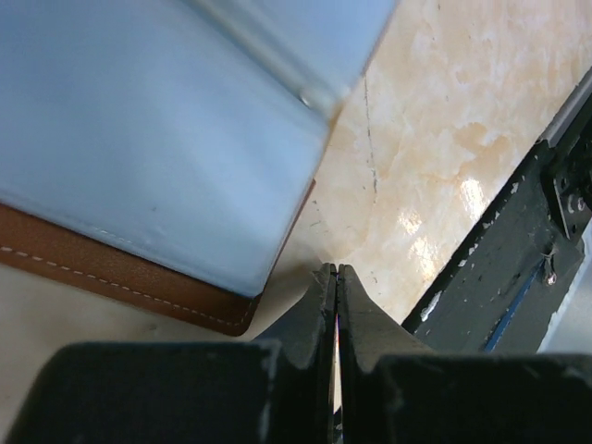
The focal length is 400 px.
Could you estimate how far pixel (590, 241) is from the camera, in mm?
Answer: About 300mm from the camera.
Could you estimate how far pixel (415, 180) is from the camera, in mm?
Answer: About 177mm from the camera.
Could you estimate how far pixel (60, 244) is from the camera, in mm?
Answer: About 104mm from the camera.
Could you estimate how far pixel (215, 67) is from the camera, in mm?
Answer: About 119mm from the camera.
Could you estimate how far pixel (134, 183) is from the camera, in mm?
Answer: About 112mm from the camera.
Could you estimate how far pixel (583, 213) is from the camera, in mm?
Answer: About 264mm from the camera.
